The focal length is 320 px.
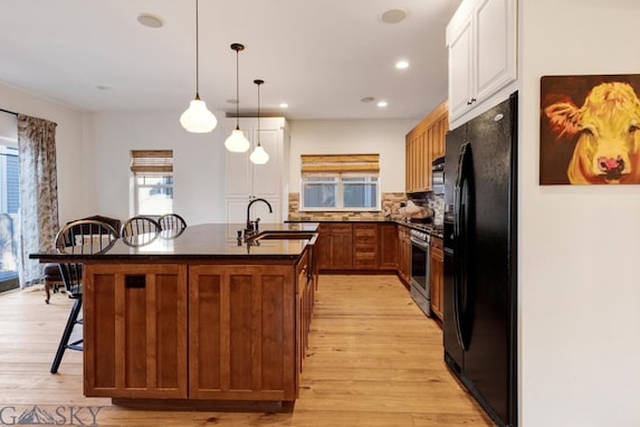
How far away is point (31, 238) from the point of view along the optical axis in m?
4.41

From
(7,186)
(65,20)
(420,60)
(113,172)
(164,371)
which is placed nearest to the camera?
(164,371)

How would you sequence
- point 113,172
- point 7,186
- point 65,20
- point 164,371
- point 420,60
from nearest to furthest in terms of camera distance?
point 164,371 < point 65,20 < point 420,60 < point 7,186 < point 113,172

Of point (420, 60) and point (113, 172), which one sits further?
point (113, 172)

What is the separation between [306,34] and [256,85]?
146 centimetres

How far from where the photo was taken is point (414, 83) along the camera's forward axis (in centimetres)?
393

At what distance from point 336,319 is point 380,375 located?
1074 mm

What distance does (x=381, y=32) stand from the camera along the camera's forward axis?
275 centimetres

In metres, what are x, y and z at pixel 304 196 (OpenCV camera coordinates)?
(-0.28, -0.32, 5.88)

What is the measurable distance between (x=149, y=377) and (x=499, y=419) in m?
1.86

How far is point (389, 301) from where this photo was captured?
3.82 meters

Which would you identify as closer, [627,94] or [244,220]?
[627,94]

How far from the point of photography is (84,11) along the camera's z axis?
8.10ft

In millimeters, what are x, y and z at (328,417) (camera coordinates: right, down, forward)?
(51, 1130, 1799)

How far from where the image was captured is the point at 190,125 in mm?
2324

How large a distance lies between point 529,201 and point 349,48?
231cm

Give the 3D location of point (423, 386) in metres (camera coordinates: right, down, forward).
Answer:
(0.67, 1.11, 2.08)

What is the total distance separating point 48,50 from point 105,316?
2.97 m

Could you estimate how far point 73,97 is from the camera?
4650mm

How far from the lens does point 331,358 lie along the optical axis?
2.46 metres

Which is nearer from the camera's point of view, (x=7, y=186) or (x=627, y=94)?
(x=627, y=94)

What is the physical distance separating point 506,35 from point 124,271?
230 cm

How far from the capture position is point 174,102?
16.0 ft
